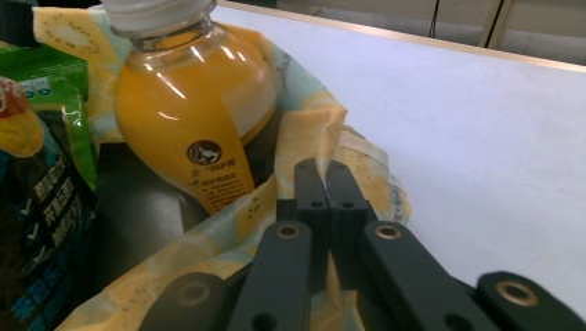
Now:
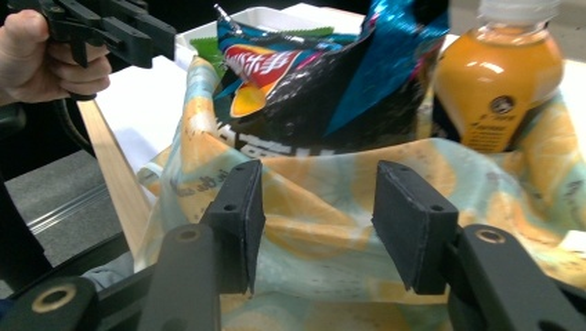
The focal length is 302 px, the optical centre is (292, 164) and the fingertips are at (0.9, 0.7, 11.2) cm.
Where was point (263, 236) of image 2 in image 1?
out of view
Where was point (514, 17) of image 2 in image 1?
[159, 22]
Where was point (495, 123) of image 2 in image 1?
[217, 174]
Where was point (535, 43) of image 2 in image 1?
[207, 51]
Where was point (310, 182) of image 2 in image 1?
out of view
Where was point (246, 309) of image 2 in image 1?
out of view
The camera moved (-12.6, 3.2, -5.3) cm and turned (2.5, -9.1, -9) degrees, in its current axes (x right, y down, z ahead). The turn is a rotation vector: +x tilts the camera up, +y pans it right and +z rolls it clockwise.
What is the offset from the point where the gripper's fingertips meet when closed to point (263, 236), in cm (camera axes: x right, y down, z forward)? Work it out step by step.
In image 1: out of view, so can't triangulate
Estimated depth ≈ 13.8 cm
Right of the camera = (x − centre x) × depth / focal length = (263 − 292) × 13.8 / 302 = -1.3 cm
Down from the camera = (y − centre y) × depth / focal length = (236 − 164) × 13.8 / 302 = 3.3 cm
Offset = (right, down, depth) − fingertips = (-1.3, 3.3, 13.8) − (0.9, 0.7, 11.2) = (-2.2, 2.6, 2.6) cm
Would closing now pinch that exact spot? no
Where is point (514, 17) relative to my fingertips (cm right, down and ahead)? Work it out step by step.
In image 1: (159, 22)
Lens distortion: small
Without the rotation = (159, 22) rotated by (-2.5, 9.1, 9) degrees = (235, 30)
Parallax in x = 235 − 514 = -279 px
Pixels from centre = 235 − 292 = -57 px
Depth = (focal length × move right − pixels from centre × move ahead) / parallax = (302 × (-12.6) − (-57) × (-5.3)) / (-279) = (-3805.2 − 302.1) / (-279) = -4107.3 / (-279) = 14.7 cm
Right of the camera ≈ 11.0 cm
Down from the camera ≈ -7.3 cm
Offset = (right, down, depth) − fingertips = (11.0, -7.3, 14.7) − (0.9, 0.7, 11.2) = (10.1, -8.0, 3.5) cm
Would closing now pinch that exact spot? no
